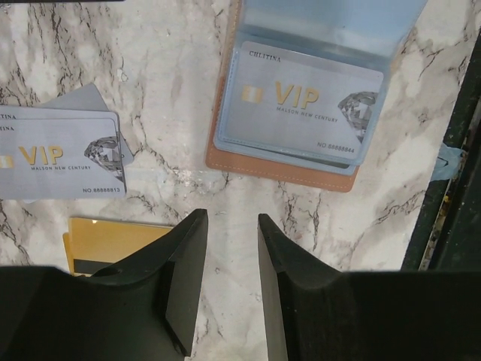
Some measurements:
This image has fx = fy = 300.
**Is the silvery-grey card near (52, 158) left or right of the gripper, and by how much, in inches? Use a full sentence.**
The arm's lateral step to align the jaws with the silvery-grey card near (52, 158) is 4.6 in to the left.

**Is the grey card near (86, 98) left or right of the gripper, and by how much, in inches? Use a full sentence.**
The arm's lateral step to align the jaws with the grey card near (86, 98) is 3.5 in to the left.

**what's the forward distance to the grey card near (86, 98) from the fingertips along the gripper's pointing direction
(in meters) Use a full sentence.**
To be level with the grey card near (86, 98), the gripper must still advance 0.075 m.

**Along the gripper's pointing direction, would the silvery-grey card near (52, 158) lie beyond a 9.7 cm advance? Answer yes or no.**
no

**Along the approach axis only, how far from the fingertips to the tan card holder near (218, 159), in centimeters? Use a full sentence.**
Along the tool axis, the tan card holder near (218, 159) sits beyond the tool tip by 5.8 cm.

